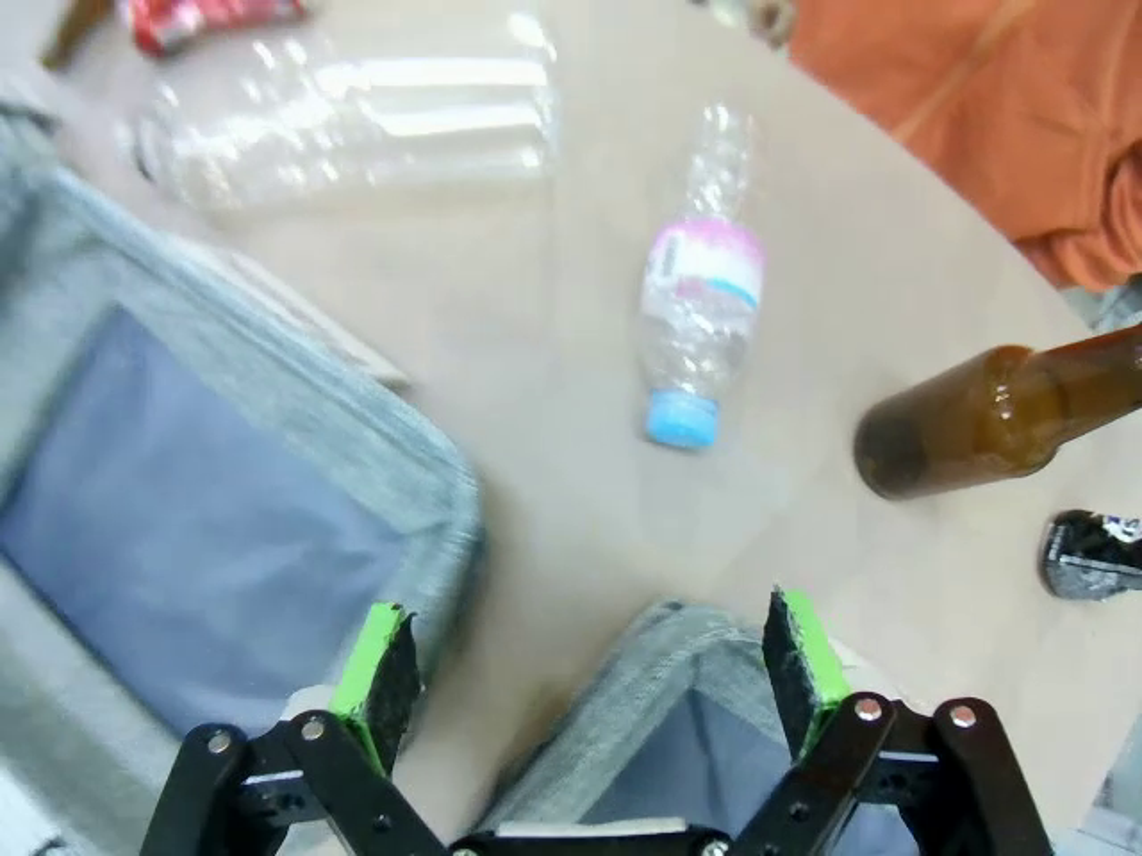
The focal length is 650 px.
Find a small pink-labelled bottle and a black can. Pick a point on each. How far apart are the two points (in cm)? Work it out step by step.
Small pink-labelled bottle: pixel (700, 312), depth ≈ 27.9 cm
Black can: pixel (1092, 555), depth ≈ 28.0 cm
Difference in the image plane ≈ 26.9 cm
Depth difference = 28.0 - 27.9 = 0.1 cm
Total distance = sqrt(difference in the image plane^2 + depth difference^2) = sqrt(26.9^2 + 0.1^2) = 26.9 cm
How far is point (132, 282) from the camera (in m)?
0.286
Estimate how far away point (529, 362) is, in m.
0.314
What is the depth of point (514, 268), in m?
0.321
